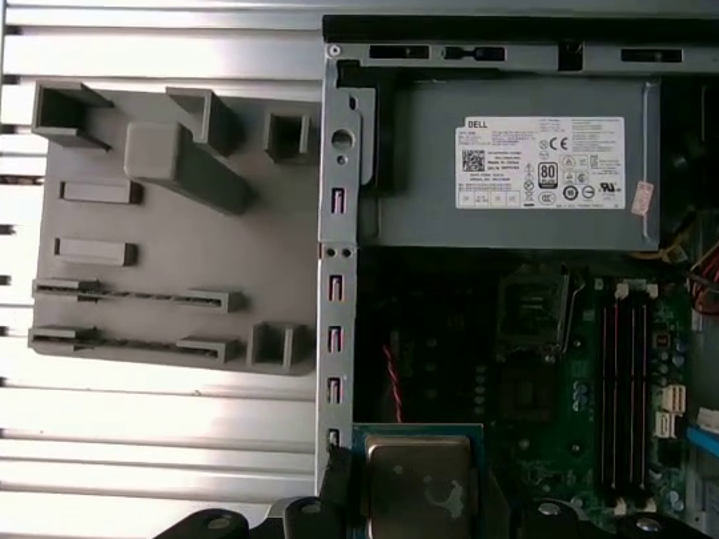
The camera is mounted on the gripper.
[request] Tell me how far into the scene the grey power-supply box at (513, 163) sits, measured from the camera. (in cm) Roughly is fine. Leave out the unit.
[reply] 24
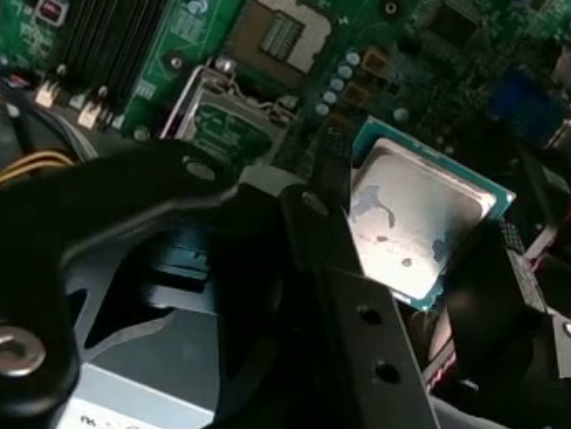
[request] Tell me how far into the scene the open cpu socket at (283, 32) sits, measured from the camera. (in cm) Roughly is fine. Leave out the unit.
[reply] 31
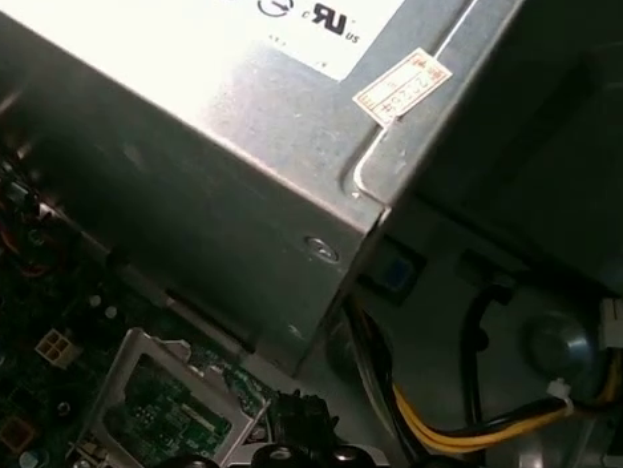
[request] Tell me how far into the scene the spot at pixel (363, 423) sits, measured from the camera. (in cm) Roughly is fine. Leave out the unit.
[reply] 20
